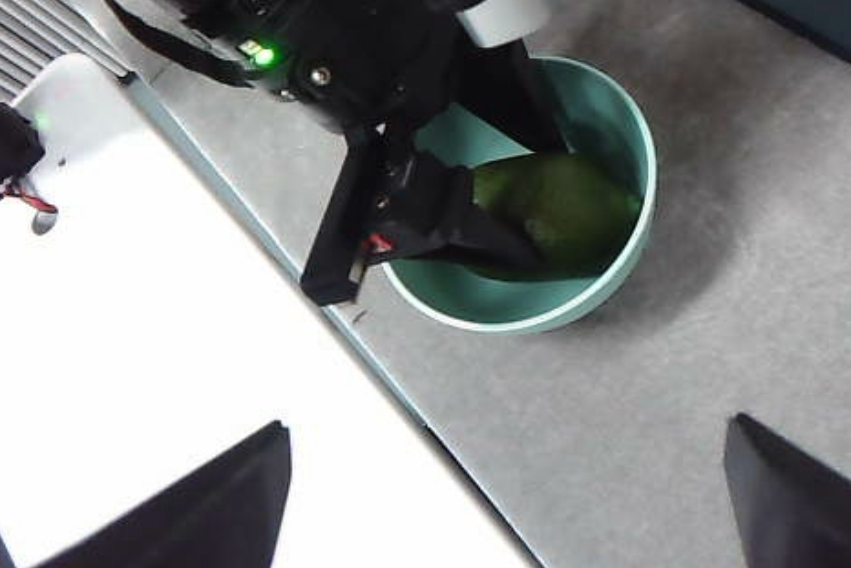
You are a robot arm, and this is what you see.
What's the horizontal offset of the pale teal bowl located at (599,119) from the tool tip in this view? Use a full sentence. The side offset from the fingertips to the pale teal bowl works out to 38 mm right.
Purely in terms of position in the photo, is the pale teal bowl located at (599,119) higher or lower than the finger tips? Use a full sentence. In the photo, the pale teal bowl located at (599,119) appears higher than the finger tips.
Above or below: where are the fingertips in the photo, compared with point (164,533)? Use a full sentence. The fingertips appear above point (164,533) in the photo.
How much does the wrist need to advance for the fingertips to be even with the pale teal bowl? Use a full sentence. The fingertips would draw even with the pale teal bowl after a forward move of 237 mm.
